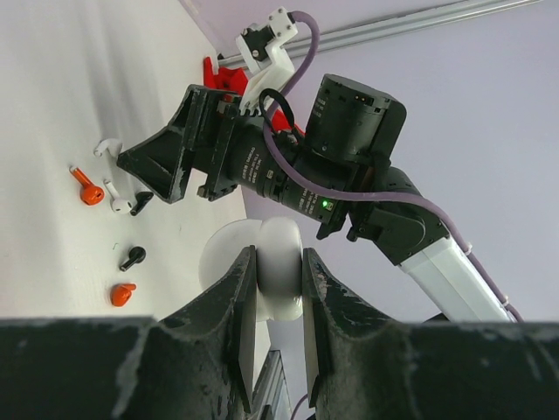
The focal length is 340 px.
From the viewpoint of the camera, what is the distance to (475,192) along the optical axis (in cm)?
79.9

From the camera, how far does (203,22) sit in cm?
67.5

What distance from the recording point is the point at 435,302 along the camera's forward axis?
354mm

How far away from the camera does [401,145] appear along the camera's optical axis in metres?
0.82

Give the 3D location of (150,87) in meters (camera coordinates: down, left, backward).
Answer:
(-0.152, 0.168, -0.423)

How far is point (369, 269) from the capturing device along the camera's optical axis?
2.729ft

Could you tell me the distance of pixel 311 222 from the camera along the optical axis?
2.765 ft

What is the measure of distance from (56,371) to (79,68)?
1.095 feet

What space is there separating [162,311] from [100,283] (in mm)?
101

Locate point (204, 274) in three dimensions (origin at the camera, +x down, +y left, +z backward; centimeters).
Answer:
(3.1, 3.8, -16.0)

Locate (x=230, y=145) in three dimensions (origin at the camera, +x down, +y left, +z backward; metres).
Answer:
(-0.055, 0.047, -0.293)

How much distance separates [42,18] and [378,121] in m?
0.27

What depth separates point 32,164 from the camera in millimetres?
226

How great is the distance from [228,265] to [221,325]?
0.09 m

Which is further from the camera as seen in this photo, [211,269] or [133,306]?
[133,306]

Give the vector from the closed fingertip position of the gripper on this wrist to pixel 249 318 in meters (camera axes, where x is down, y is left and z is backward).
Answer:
(0.005, 0.006, 0.073)

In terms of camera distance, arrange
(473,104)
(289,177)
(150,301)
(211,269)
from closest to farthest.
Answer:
1. (211,269)
2. (289,177)
3. (150,301)
4. (473,104)

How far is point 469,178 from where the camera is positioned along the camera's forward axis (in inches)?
31.47

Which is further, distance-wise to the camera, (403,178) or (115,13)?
(115,13)

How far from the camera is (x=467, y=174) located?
0.80m

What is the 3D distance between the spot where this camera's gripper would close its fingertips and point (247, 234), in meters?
0.02

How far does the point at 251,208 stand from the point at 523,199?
0.64 meters

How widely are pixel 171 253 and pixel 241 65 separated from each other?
0.60 m

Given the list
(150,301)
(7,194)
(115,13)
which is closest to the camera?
(7,194)

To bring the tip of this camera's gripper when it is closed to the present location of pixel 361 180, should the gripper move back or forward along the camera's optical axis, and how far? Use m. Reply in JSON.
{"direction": "forward", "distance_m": 0.138}

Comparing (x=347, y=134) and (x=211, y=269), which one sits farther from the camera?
(x=347, y=134)

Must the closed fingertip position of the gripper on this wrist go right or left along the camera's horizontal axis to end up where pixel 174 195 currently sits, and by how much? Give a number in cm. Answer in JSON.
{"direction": "left", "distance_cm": 9.3}
